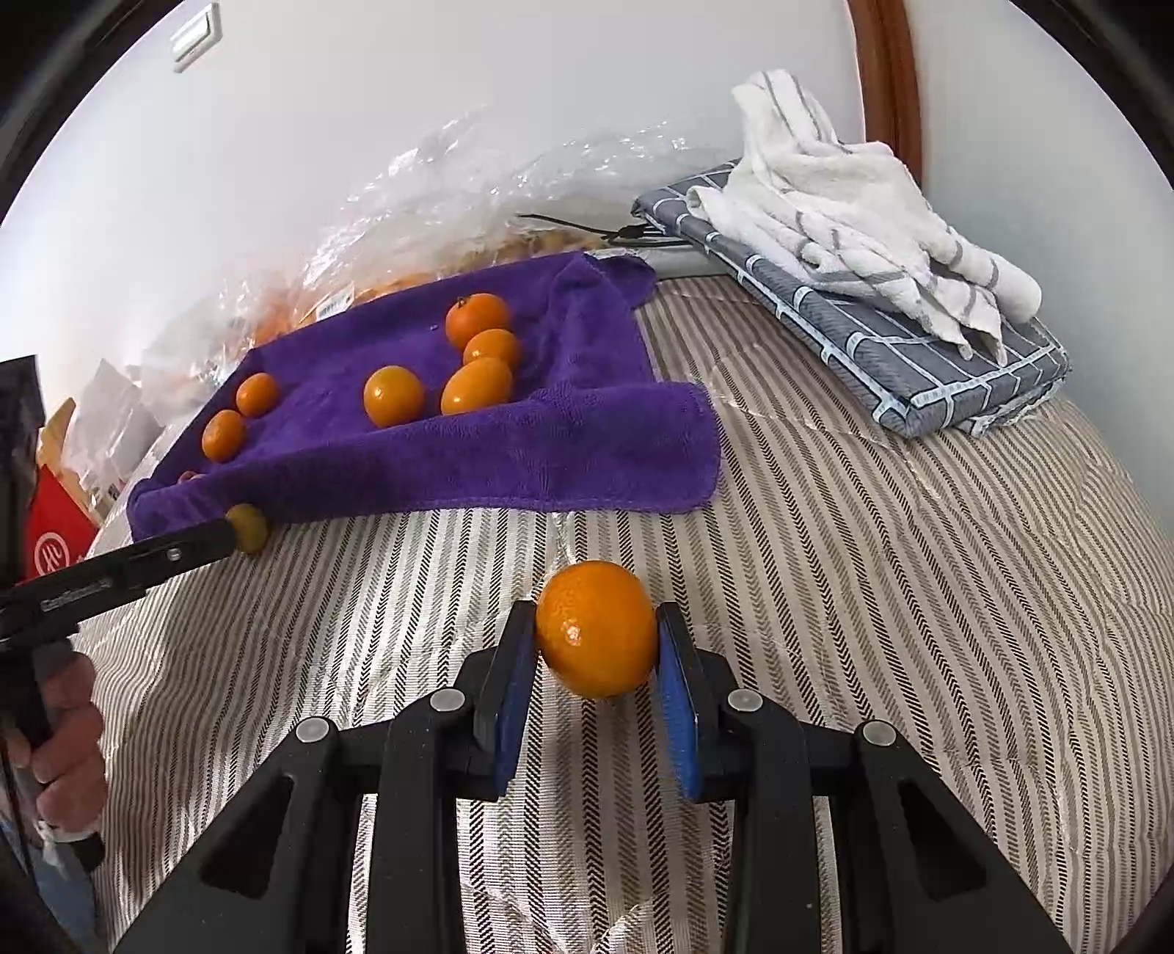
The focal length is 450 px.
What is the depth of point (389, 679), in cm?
13.3
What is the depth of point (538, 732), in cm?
11.7
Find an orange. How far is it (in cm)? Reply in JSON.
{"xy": [596, 629], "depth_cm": 10.1}
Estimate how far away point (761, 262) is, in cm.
21.7
